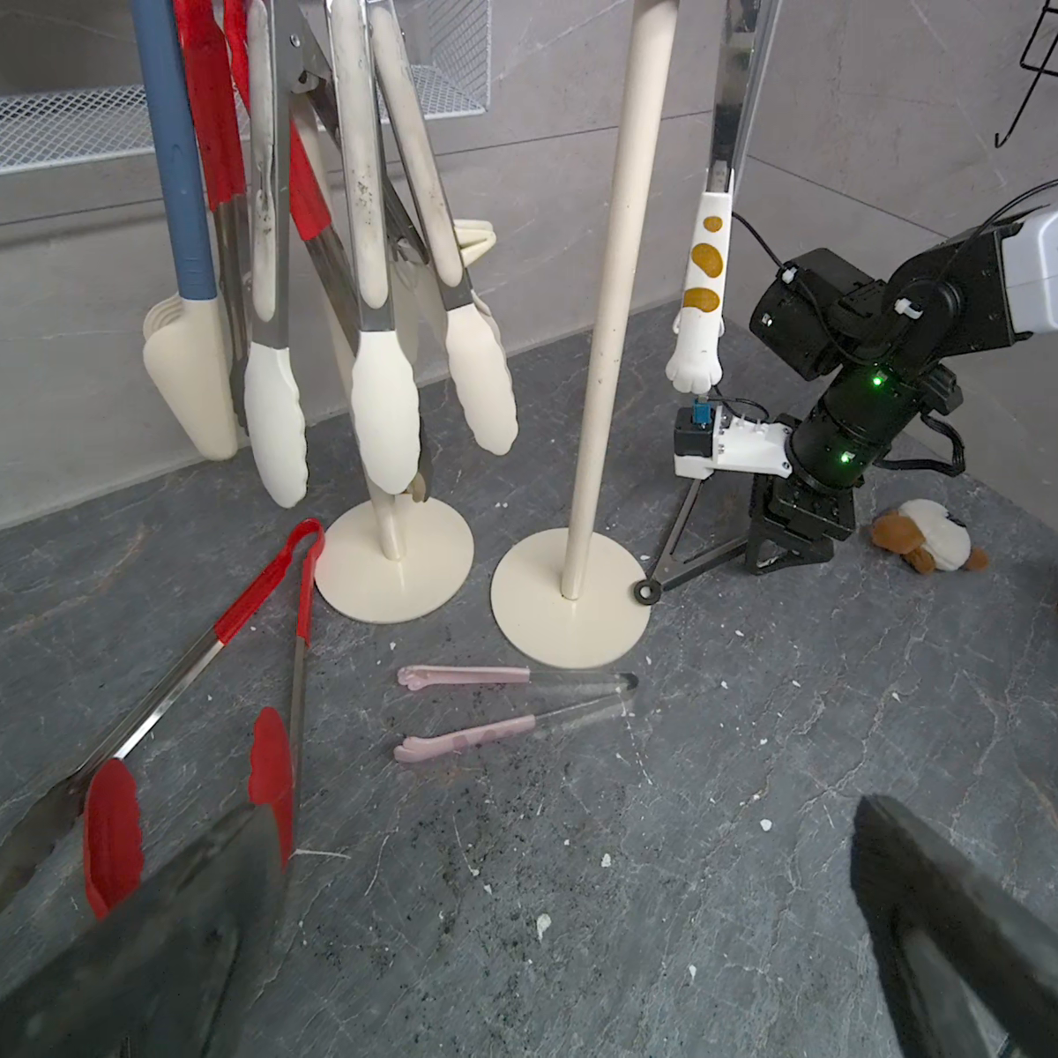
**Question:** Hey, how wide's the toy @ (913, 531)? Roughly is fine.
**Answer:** Close to 2 inches.

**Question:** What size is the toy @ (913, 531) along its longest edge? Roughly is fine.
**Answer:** It's 4 inches long.

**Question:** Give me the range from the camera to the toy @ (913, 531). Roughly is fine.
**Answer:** Close to 22 inches.

